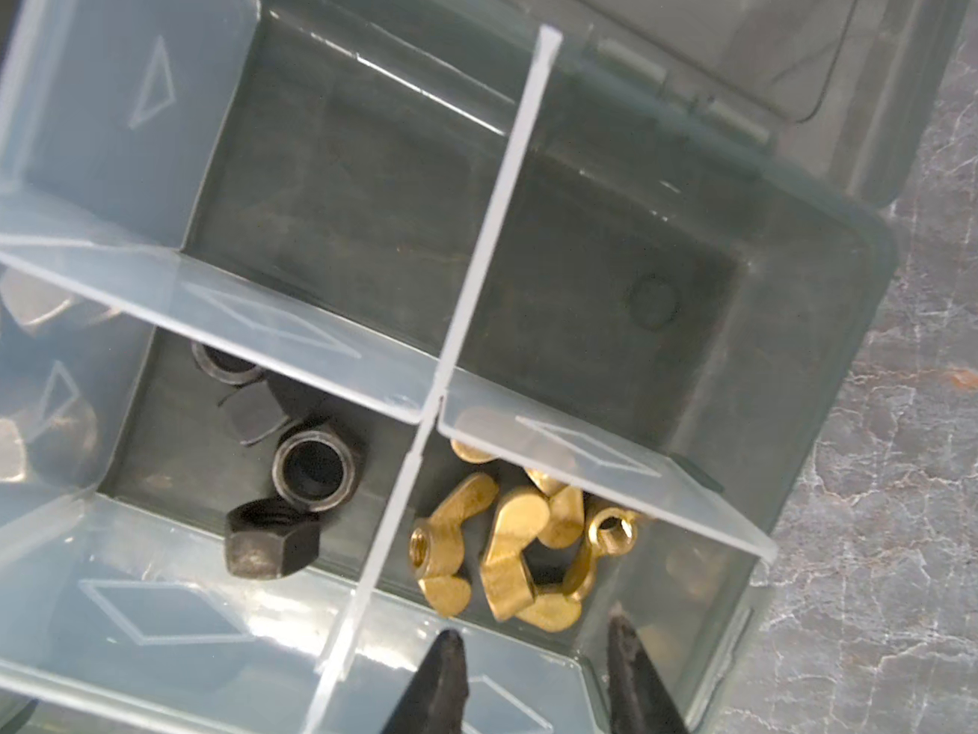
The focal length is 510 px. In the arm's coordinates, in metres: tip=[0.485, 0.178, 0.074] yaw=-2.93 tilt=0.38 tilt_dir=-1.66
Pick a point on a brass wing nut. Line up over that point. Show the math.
Brass wing nut: at (437, 536)
Where the gripper would land: (522, 559)
Offset right in the picture ≈ -0.023 m
Offset up in the picture ≈ 0.006 m
Picture right, in the arm's axes = (cos(yaw), sin(yaw)) = (cos(-2.93), sin(-2.93)) = (-0.978, -0.210)
Picture up, in the arm's axes = (-sin(yaw), cos(yaw)) = (0.210, -0.978)
Move = offset right · picture right + offset up · picture up = -0.023 · (-0.978, -0.210) + 0.006 · (0.210, -0.978) = (0.024, -0.001) m
Goal = tip + move = (0.485, 0.178) + (0.024, -0.001) = (0.509, 0.177) m
Distance to move = √(0.024² + (-0.001)²) = 0.024 m
Lined up before the move (within 0.02 m)? 0.024 ≥ 0.02, so no
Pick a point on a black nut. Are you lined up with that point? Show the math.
Black nut: at (272, 533)
Where the gripper would land: (522, 559)
Offset right in the picture ≈ -0.063 m
Offset up in the picture ≈ 0.012 m
Picture right, in the arm's axes = (cos(yaw), sin(yaw)) = (cos(-2.93), sin(-2.93)) = (-0.978, -0.210)
Picture up, in the arm's axes = (-sin(yaw), cos(yaw)) = (0.210, -0.978)
Move = offset right · picture right + offset up · picture up = -0.063 · (-0.978, -0.210) + 0.012 · (0.210, -0.978) = (0.064, 0.001) m
Goal = tip + move = (0.485, 0.178) + (0.064, 0.001) = (0.549, 0.179) m
Distance to move = √(0.064² + 0.001²) = 0.064 m
Lined up (within 0.02 m)? 0.064 ≥ 0.02, so no
